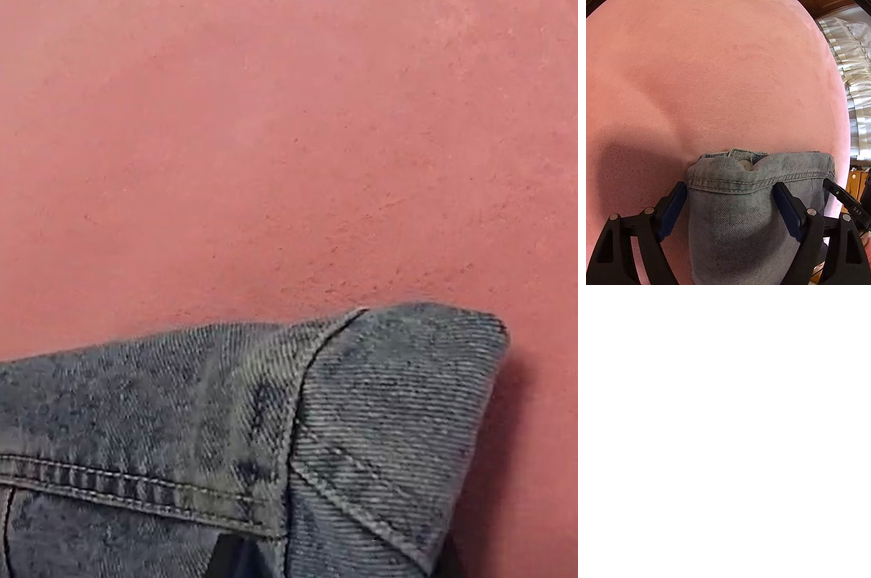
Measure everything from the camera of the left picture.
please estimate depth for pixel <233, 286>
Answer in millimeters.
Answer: Roughly 188 mm
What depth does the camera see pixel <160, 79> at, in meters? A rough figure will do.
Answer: Roughly 0.27 m
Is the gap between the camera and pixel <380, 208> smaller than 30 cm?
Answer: Yes
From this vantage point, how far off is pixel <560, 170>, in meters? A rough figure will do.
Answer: Roughly 0.15 m
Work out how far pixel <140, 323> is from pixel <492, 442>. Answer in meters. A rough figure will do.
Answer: Roughly 0.13 m
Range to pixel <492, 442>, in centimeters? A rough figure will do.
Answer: Roughly 13 cm
